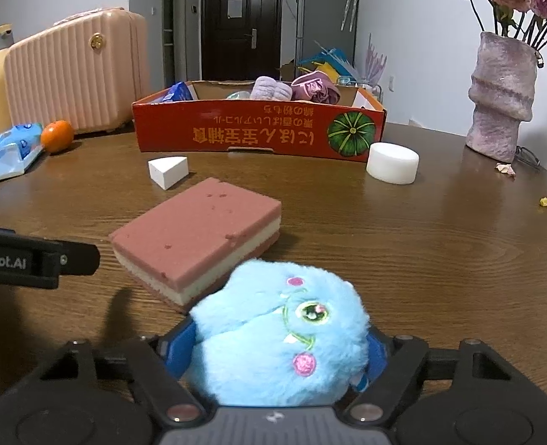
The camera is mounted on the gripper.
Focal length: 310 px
Looking at this photo, what's the depth of the point at <392, 223>?
Answer: 26.0 cm
What's the z-distance of the point at <292, 3> from the camera?
Answer: 371.2 cm
Which is nearest the camera out of the point at <390, 158> and the point at <43, 417>?
Answer: the point at <43, 417>
Please compare the point at <205, 12> and the point at <106, 264> and say which is nearer to the camera.
Answer: the point at <106, 264>
how far apart the point at <205, 12> and the point at <392, 223>
Answer: 483.7 cm
Depth reading at the point at <375, 173>?
Answer: 33.8 cm
Give an estimate of the distance between the point at <43, 417> and the point at <375, 173>.
Answer: 35.2 cm
